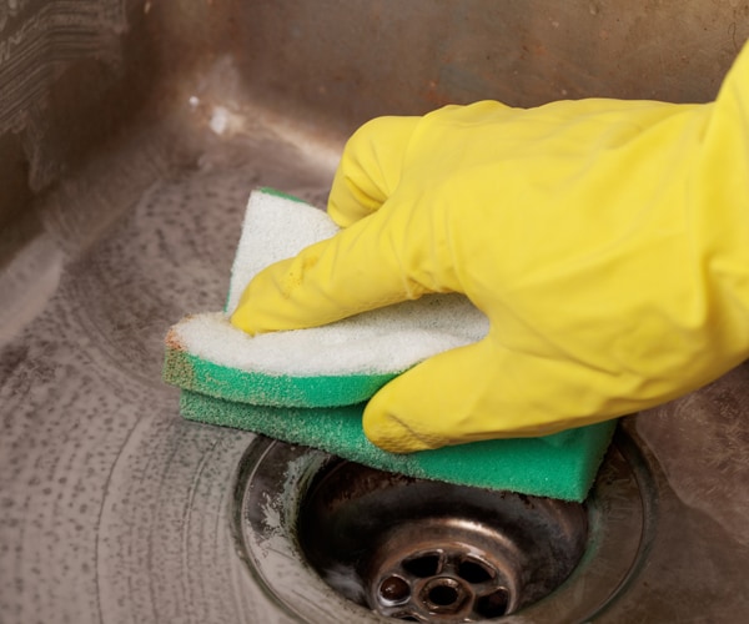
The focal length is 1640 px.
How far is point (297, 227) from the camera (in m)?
0.464
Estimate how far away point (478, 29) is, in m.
0.508
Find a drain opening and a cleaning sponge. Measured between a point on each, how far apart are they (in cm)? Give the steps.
Drain opening: pixel (435, 543), depth ≈ 45.8 cm
Cleaning sponge: pixel (351, 373), depth ≈ 41.2 cm
Offset across the image ≈ 5.4 cm
Depth offset = 45.8 − 41.2 = 4.6 cm
Total distance = √(offset across the image² + depth offset²) = √(5.4² + 4.6²) = 7.1 cm
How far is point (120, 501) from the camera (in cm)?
43.5
